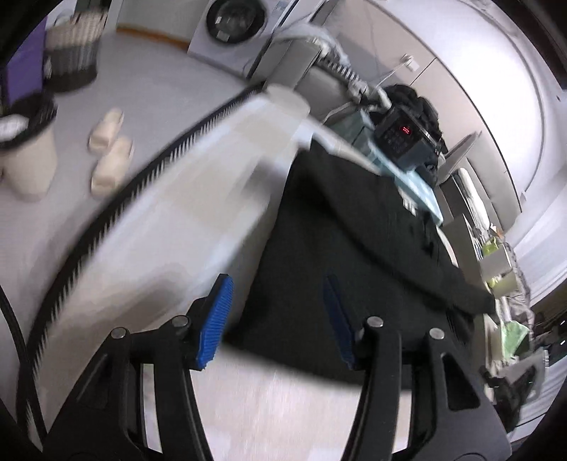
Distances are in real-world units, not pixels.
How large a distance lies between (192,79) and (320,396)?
1.815m

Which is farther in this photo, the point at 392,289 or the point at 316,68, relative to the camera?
the point at 316,68

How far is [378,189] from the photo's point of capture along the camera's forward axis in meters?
0.358

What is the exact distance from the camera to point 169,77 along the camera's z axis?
3.870ft

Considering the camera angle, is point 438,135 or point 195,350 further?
point 438,135

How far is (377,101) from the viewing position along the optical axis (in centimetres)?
124.0

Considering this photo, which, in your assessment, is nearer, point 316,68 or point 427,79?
point 316,68

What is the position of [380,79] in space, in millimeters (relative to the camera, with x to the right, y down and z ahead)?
(1082, -1511, 1729)

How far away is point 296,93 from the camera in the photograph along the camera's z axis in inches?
53.48

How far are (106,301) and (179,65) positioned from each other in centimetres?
196.2

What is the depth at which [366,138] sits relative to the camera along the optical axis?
0.947 meters

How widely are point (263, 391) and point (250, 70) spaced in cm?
203.2

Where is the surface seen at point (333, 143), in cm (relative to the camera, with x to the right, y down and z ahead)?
(11.3, -16.1, 41.0)

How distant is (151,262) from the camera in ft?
0.478

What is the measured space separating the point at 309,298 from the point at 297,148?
0.236 meters

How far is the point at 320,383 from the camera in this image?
0.147 metres

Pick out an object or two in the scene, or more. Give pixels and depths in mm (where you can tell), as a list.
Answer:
- black garment (350, 244): 241 mm
- woven basket (71, 57)
- washing machine (233, 28)
- pale table (170, 220): 171 mm

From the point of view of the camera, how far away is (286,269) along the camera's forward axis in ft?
0.604
